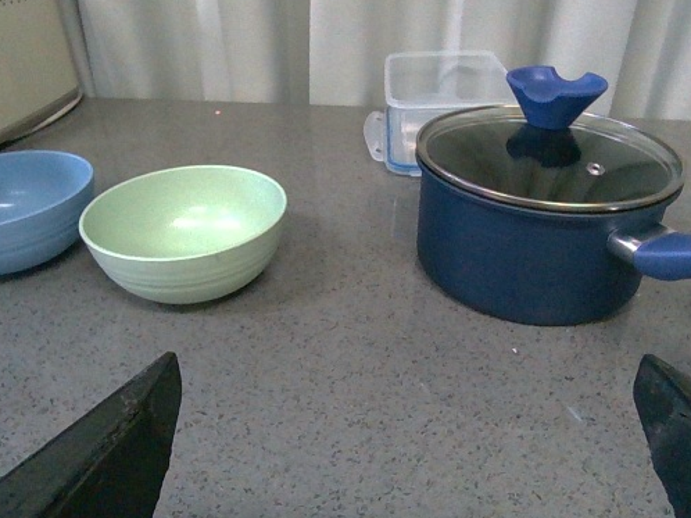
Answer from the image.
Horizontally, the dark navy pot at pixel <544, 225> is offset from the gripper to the right.
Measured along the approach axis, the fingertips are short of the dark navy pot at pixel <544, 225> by 192 millimetres.
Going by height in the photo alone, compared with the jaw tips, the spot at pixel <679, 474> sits lower.
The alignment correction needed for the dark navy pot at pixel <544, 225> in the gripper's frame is 97 millimetres right and 73 millimetres down.
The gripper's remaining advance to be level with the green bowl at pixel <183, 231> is 292 millimetres.
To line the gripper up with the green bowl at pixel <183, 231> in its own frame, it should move 137 millimetres left and 132 millimetres down.
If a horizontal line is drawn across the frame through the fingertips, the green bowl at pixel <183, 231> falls above it.
